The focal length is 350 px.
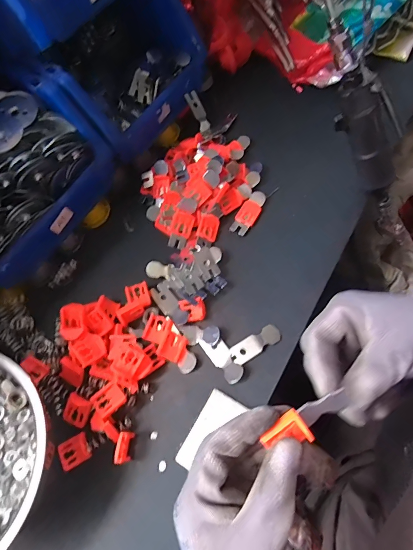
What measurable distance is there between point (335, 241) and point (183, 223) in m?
0.19

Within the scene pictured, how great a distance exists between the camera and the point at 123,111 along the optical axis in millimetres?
470

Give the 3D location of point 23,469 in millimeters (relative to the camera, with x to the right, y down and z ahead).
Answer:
(-158, 168, 315)

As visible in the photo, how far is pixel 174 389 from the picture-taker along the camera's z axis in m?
0.38

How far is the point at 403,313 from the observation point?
243 millimetres

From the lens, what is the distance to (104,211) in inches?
18.57

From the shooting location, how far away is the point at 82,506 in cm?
34.5

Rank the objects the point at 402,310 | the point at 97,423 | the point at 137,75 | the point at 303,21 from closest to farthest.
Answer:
the point at 402,310 < the point at 97,423 < the point at 137,75 < the point at 303,21

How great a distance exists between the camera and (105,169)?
0.45m

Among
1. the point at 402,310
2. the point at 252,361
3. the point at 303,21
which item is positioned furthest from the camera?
the point at 303,21

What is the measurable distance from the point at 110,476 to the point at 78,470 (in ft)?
0.10

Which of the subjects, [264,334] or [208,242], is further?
[208,242]

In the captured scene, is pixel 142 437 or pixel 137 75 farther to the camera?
pixel 137 75

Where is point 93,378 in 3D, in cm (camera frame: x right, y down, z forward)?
(-11.9, 10.9, 37.7)

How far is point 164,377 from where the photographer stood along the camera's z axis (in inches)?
15.09

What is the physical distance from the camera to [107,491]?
34.9 centimetres

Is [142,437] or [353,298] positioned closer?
[353,298]

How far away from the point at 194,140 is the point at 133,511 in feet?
1.46

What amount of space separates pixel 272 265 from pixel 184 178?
162 millimetres

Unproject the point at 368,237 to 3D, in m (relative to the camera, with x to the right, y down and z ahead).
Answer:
(0.254, -0.058, 0.547)

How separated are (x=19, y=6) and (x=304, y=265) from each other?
1.283 ft

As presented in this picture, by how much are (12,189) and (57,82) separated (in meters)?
0.13

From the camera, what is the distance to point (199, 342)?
39.2 centimetres
